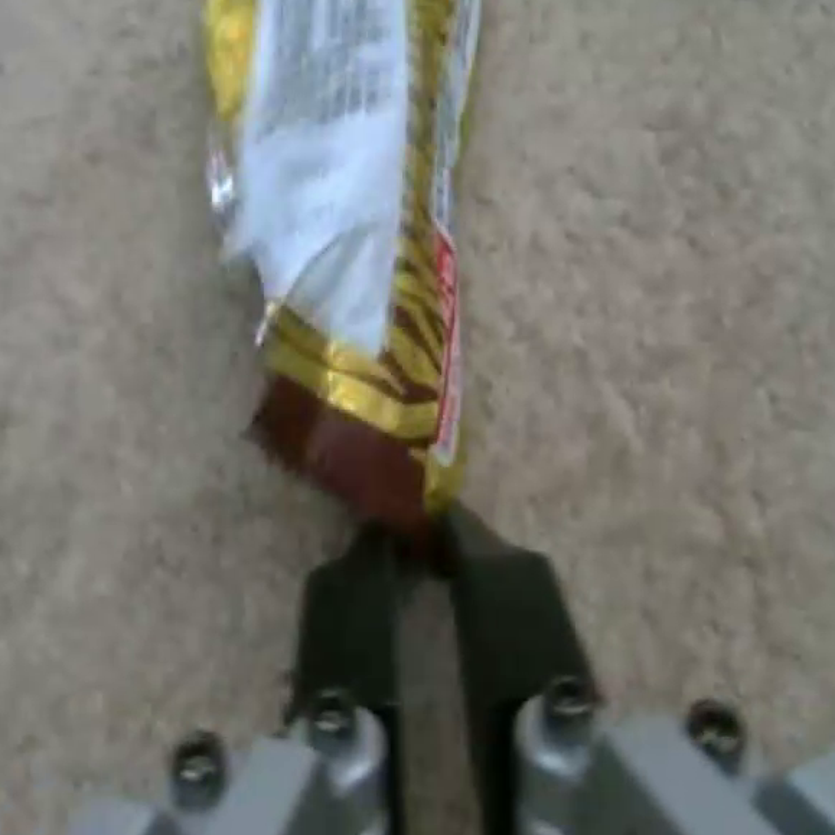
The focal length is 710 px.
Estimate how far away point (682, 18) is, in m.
0.174
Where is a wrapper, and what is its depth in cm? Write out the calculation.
Position in the image: (341, 58)
Edges: (226, 237), (453, 246)
Size in the image = sqrt((453 - 226)^2 + (246 - 237)^2) = 227 px
True size: about 4.4 cm
Depth = focal length * true size / size in the image = 710 * 4.4 / 227 = 13.8 cm
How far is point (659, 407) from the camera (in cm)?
13.8
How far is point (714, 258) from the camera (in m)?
0.146
